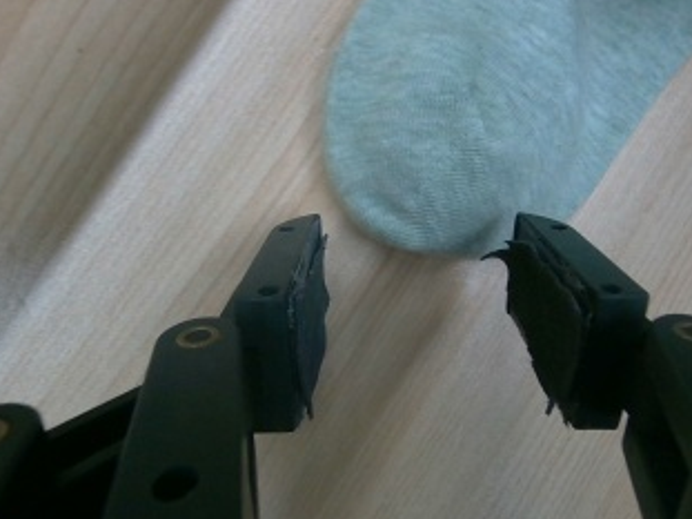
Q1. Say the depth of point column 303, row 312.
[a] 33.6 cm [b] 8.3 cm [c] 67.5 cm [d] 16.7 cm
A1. [b]

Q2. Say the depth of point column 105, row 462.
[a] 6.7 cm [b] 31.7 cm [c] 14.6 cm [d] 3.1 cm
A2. [a]

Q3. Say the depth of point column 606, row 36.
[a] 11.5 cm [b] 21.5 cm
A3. [a]

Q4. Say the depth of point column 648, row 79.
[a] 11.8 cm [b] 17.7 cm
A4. [a]

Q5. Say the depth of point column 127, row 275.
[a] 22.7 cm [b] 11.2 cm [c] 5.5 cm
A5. [b]

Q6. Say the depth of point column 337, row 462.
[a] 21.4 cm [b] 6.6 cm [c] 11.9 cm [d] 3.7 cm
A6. [c]

